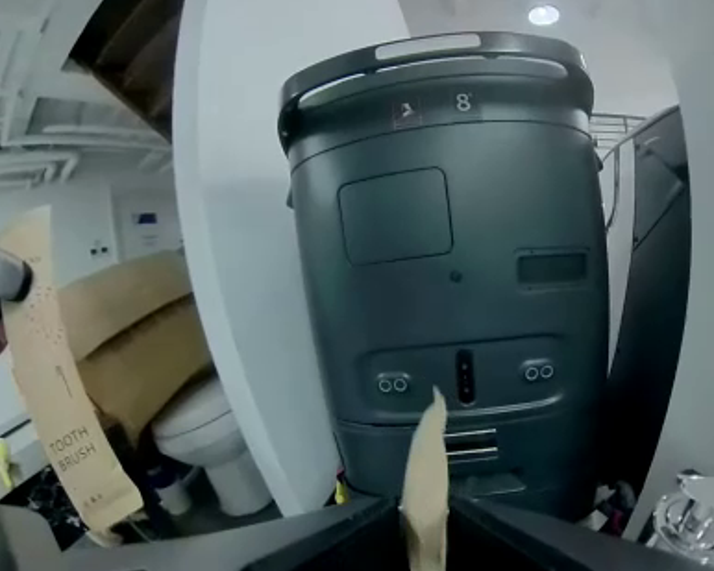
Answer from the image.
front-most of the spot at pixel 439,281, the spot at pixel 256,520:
The spot at pixel 439,281
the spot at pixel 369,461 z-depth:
474 millimeters
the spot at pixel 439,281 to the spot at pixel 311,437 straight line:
572 millimeters
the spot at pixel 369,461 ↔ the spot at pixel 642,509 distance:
550 millimeters
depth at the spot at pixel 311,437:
698 millimeters
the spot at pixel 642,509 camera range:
220 millimeters
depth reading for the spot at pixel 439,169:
385 millimeters
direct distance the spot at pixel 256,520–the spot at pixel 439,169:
1172 millimeters
